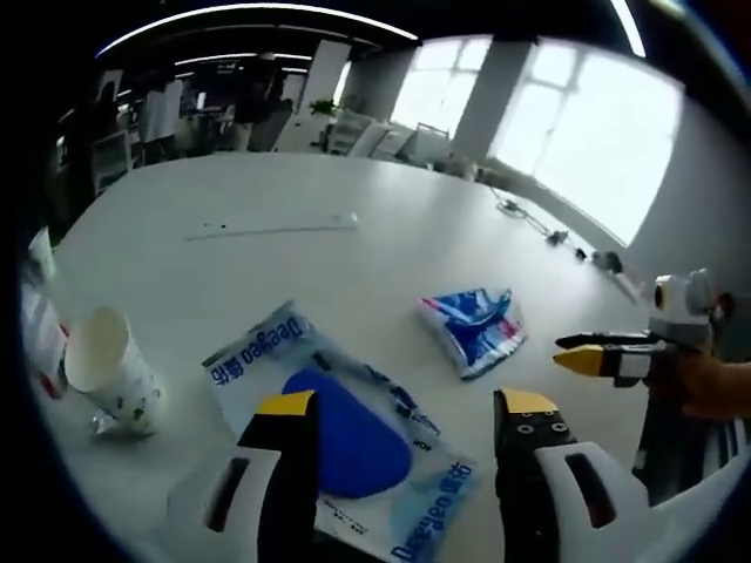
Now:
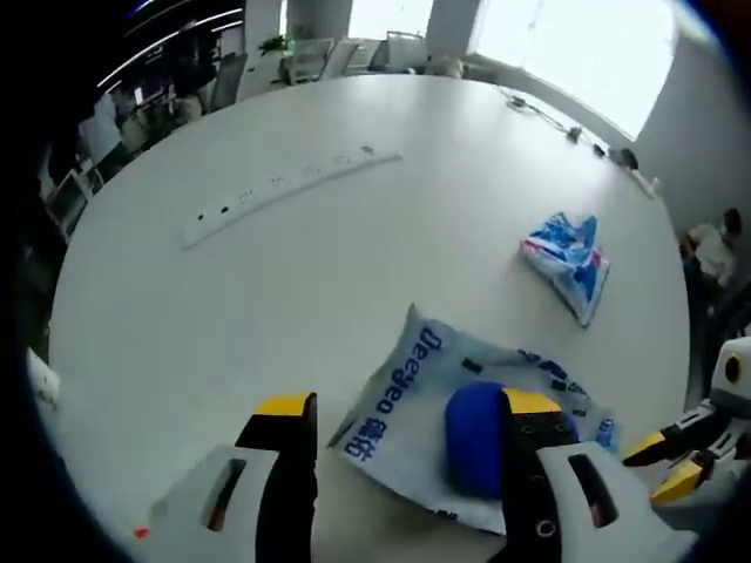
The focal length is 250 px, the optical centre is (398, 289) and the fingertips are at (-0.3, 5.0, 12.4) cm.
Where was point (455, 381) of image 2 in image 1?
[302, 366]
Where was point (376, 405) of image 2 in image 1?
[241, 351]
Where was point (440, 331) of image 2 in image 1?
[304, 325]
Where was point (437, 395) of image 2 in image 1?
[285, 370]
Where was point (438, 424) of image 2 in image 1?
[278, 390]
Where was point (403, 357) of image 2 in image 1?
[269, 327]
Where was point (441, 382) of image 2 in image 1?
[292, 363]
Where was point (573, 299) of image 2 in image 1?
[453, 351]
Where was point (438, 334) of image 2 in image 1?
[301, 327]
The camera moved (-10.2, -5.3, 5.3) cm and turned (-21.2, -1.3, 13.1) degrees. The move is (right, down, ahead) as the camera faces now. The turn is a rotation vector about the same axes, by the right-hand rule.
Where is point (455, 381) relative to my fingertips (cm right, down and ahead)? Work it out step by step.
Same point in image 1: (302, 366)
Lens distortion: too large to triangulate
Estimated depth ≈ 14.8 cm
Right of the camera ≈ 3.6 cm
Down from the camera ≈ 5.9 cm
From the fingertips = (right, down, depth) - fingertips = (3.6, 5.9, 14.8) - (-0.3, 5.0, 12.4) = (3.9, 0.9, 2.4) cm
Between the fingers? no
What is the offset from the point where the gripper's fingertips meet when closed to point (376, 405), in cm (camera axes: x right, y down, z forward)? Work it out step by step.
Same point in image 1: (241, 351)
Lens distortion: too large to triangulate
Estimated depth ≈ 13.0 cm
Right of the camera ≈ -1.3 cm
Down from the camera ≈ 6.6 cm
From the fingertips = (right, down, depth) - fingertips = (-1.3, 6.6, 13.0) - (-0.3, 5.0, 12.4) = (-1.0, 1.6, 0.6) cm
Between the fingers? maybe
